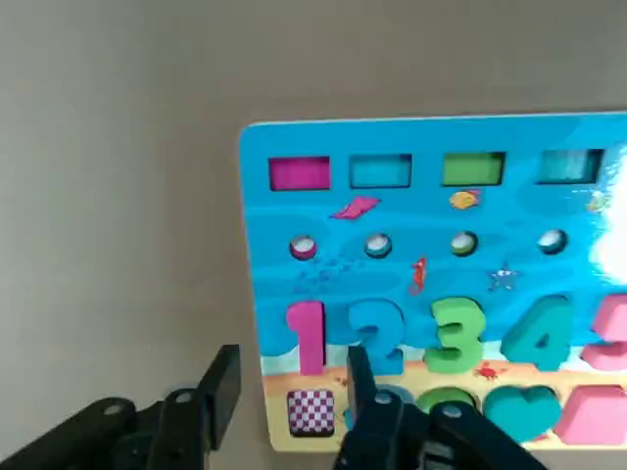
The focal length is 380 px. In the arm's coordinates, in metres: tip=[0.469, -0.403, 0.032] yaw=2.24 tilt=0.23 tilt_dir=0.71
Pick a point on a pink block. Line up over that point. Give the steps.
Pink block: pixel (595, 410)
Spot straight below the gripper: (297, 334)
Error right in the image ≈ 0.147 m
Error up in the image ≈ -0.043 m
Image right, in the arm's axes = (cos(yaw), sin(yaw)) = (cos(2.24), sin(2.24)) = (-0.620, 0.784)
Image up, in the arm's axes = (-sin(yaw), cos(yaw)) = (-0.784, -0.620)
Move = error right × image right + error up × image up = 0.147 × (-0.620, 0.784) + (-0.043) × (-0.784, -0.620) = (-0.057, 0.142) m
New position = tip + move = (0.469, -0.403) + (-0.057, 0.142) = (0.412, -0.261) m
Length of the move = √((-0.057)² + 0.142²) = 0.153 m
Lined up before moving (within 0.02 m)? 0.153 ≥ 0.02, so no
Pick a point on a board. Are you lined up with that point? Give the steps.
Board: pixel (454, 245)
Spot straight below the gripper: (297, 334)
Error right in the image ≈ 0.068 m
Error up in the image ≈ 0.043 m
Image right, in the arm's axes = (cos(yaw), sin(yaw)) = (cos(2.24), sin(2.24)) = (-0.620, 0.784)
Image up, in the arm's axes = (-sin(yaw), cos(yaw)) = (-0.784, -0.620)
Move = error right × image right + error up × image up = 0.068 × (-0.620, 0.784) + 0.043 × (-0.784, -0.620) = (-0.076, 0.027) m
New position = tip + move = (0.469, -0.403) + (-0.076, 0.027) = (0.393, -0.376) m
Length of the move = √((-0.076)² + 0.027²) = 0.081 m
Lined up (within 0.02 m)? 0.081 ≥ 0.02, so no
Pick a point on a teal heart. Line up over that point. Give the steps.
Teal heart: pixel (523, 411)
Spot straight below the gripper: (297, 334)
Error right in the image ≈ 0.111 m
Error up in the image ≈ -0.043 m
Image right, in the arm's axes = (cos(yaw), sin(yaw)) = (cos(2.24), sin(2.24)) = (-0.620, 0.784)
Image up, in the arm's axes = (-sin(yaw), cos(yaw)) = (-0.784, -0.620)
Move = error right × image right + error up × image up = 0.111 × (-0.620, 0.784) + (-0.043) × (-0.784, -0.620) = (-0.035, 0.114) m
New position = tip + move = (0.469, -0.403) + (-0.035, 0.114) = (0.434, -0.289) m
Length of the move = √((-0.035)² + 0.114²) = 0.119 m
Lined up before moving (within 0.02 m)? 0.119 ≥ 0.02, so no
